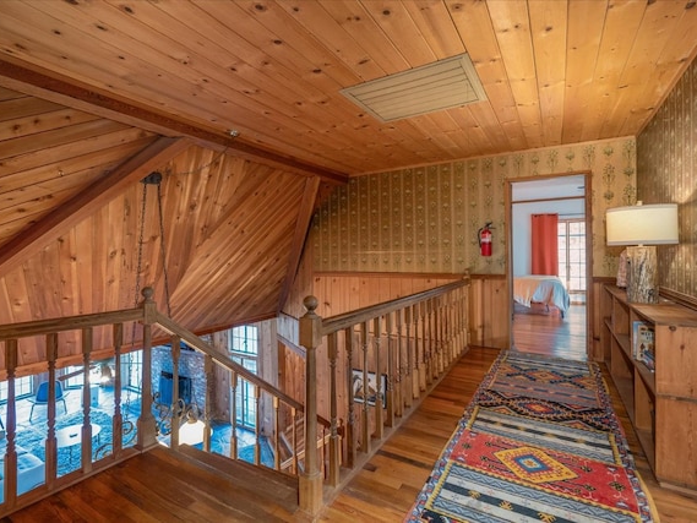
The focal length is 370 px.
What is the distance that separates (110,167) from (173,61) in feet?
4.23

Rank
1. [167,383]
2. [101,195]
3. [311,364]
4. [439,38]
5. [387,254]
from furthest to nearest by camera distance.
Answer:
[167,383]
[387,254]
[101,195]
[439,38]
[311,364]

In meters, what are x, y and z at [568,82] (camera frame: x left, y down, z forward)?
(-1.49, -1.21, 2.58)

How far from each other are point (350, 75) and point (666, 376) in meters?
2.40

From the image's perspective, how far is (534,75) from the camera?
8.08 feet

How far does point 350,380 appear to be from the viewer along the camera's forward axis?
76.9 inches

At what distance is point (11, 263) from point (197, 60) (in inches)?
91.3

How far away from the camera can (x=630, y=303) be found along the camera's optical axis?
8.49 feet

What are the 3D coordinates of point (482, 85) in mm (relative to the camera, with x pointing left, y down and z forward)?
(-907, -1203, 2575)

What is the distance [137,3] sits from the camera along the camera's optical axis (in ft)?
5.27

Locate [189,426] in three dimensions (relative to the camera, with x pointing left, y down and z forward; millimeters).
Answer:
(1330, 1378, 3046)

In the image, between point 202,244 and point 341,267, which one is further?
point 341,267

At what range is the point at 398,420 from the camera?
259 centimetres

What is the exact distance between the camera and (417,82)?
2477 mm

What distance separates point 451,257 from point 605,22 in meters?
3.12

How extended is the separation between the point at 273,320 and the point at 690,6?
6.17 meters

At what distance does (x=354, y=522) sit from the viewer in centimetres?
166

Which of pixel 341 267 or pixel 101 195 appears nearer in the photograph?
pixel 101 195

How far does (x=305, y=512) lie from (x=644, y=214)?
265 cm

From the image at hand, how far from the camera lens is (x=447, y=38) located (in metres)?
2.00

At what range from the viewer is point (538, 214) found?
8669 mm

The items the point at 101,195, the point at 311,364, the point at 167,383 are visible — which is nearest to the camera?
the point at 311,364

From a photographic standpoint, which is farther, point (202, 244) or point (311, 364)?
point (202, 244)
